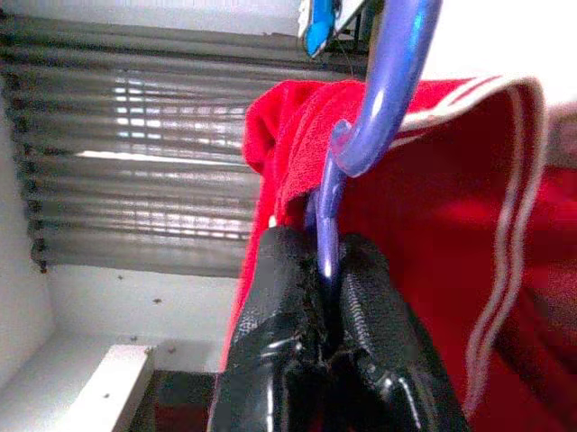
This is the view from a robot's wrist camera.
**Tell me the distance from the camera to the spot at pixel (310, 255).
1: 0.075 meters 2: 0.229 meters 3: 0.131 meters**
1: 0.075 meters

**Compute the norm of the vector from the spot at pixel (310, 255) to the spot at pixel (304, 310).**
0.015 meters

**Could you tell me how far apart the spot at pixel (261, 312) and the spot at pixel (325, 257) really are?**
0.018 meters

